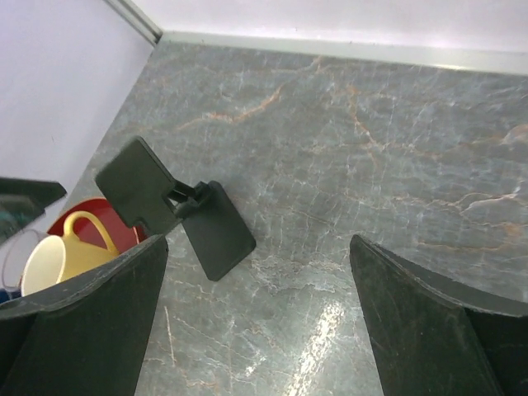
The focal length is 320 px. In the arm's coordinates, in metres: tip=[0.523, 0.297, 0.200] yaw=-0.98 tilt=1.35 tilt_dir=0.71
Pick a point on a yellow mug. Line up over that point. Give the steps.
Yellow mug: pixel (63, 257)
Where the gripper would land: (353, 297)
Offset right in the image ≈ -0.298 m
Offset up in the image ≈ 0.054 m
Image right, in the arm's axes = (cos(yaw), sin(yaw)) = (cos(-0.98), sin(-0.98)) = (0.557, -0.830)
Image up, in the arm's axes = (-sin(yaw), cos(yaw)) = (0.830, 0.557)
Move = offset right * image right + offset up * image up = -0.298 * (0.557, -0.830) + 0.054 * (0.830, 0.557) = (-0.121, 0.277) m
New position = tip + move = (0.523, 0.297) + (-0.121, 0.277) = (0.402, 0.574) m
Distance to move = sqrt((-0.121)^2 + 0.277^2) = 0.302 m
Lined up already (within 0.02 m)? 0.302 >= 0.02, so no
